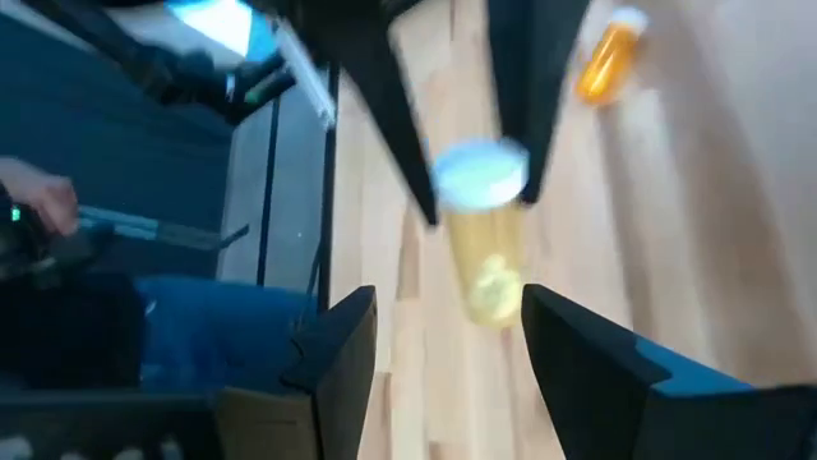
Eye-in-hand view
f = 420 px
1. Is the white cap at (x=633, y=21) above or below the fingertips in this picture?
In the picture, the white cap at (x=633, y=21) is above the fingertips.
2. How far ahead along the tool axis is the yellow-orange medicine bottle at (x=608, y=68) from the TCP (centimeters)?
24.9 centimeters from the fingertips.
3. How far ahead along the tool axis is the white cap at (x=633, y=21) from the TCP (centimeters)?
24.6 centimeters from the fingertips.
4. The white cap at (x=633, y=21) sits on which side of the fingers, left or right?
I'm going with right.
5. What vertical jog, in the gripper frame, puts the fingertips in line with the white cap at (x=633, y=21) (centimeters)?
Go 9.4 centimeters up.
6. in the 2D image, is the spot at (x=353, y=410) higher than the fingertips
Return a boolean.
False.
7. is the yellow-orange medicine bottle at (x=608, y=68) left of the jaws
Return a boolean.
False
